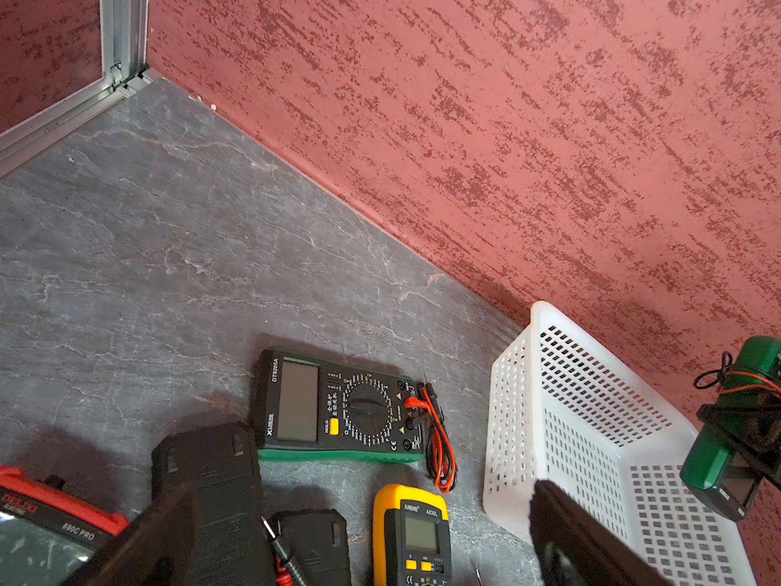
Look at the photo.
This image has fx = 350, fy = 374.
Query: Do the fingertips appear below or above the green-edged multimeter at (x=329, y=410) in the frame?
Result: Below
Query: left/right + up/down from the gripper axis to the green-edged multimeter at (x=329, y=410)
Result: 1.1 in left; 5.0 in down
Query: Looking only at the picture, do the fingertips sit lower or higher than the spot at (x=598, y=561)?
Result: Higher
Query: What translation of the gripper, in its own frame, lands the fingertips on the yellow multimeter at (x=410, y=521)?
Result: 1.6 in right; 7.6 in down; 4.6 in forward
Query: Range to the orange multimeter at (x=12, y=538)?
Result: Roughly 6.6 in
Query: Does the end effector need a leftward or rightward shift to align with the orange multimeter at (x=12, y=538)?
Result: Left
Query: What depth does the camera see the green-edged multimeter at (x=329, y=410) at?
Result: Roughly 12.0 in
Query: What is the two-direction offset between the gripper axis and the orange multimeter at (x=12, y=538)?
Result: 6.7 in left; 3.2 in down
